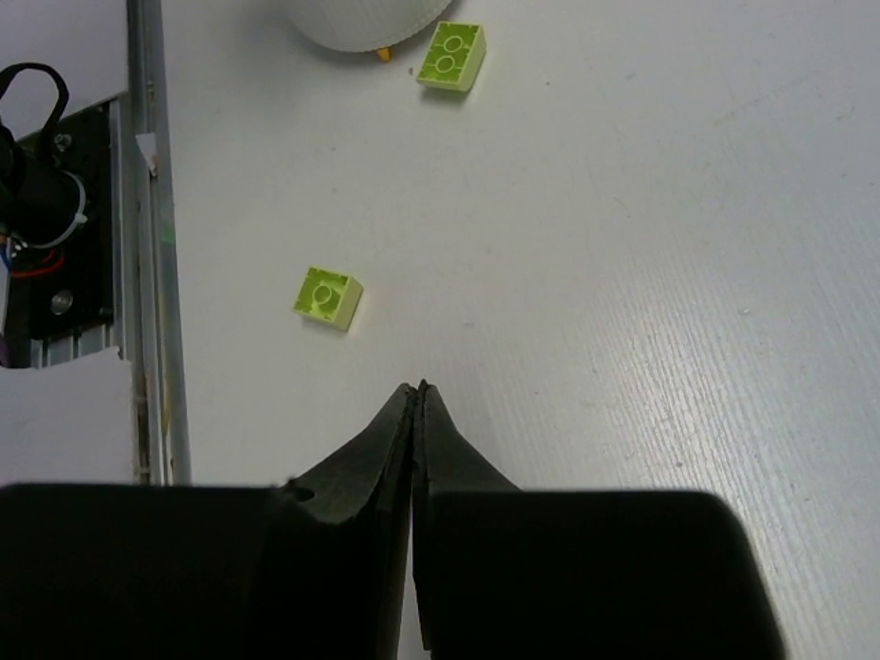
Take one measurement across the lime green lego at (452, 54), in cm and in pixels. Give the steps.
Actual span ≈ 3.7 cm
Opposite edges: (429, 46), (479, 65)
Span in the image = √((479 - 429)² + (65 - 46)²) = 53 px
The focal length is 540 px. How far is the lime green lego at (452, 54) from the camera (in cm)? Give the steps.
Depth = focal length · actual span / span in the image = 540 · 3.7 / 53 = 37.7 cm
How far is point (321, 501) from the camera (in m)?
0.072
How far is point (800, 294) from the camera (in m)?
0.283
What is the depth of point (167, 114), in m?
0.455
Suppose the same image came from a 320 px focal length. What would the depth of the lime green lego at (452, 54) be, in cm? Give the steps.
Depth = focal length · actual span / span in the image = 320 · 3.7 / 53 = 22.3 cm
